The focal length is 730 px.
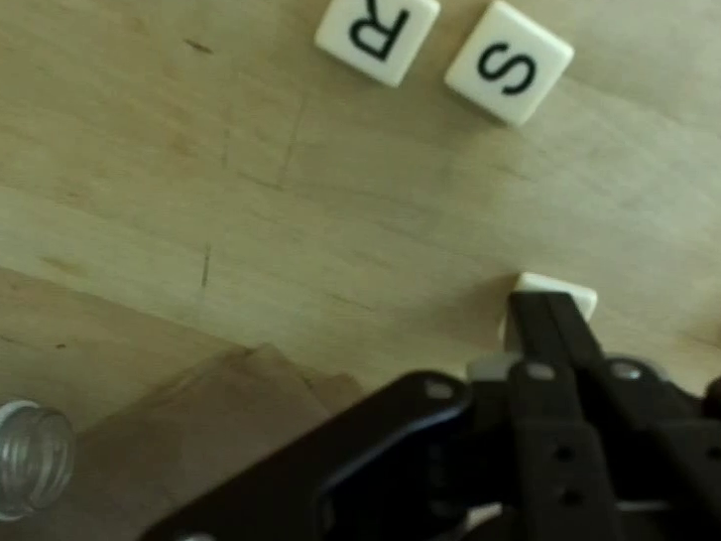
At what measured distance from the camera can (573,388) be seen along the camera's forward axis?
121mm

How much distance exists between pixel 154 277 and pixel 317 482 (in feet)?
0.33

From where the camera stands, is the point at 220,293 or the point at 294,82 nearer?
the point at 294,82

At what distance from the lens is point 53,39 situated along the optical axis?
0.506ft

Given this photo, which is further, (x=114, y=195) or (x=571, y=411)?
(x=114, y=195)

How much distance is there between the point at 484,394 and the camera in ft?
0.42

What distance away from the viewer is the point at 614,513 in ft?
0.27

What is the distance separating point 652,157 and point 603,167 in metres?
0.01

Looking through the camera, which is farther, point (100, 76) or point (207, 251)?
point (207, 251)

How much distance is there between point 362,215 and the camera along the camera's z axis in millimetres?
167

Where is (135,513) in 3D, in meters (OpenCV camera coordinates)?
(-0.068, 0.074, 0.227)

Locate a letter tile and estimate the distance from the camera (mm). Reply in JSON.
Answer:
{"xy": [560, 284], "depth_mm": 169}

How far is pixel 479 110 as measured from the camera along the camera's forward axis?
0.15m

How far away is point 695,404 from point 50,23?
0.475ft

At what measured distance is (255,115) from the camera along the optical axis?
0.516 feet

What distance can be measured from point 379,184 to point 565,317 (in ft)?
0.16

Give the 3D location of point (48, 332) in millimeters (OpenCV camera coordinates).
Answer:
(-82, 16, 197)

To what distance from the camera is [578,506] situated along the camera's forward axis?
8.5cm
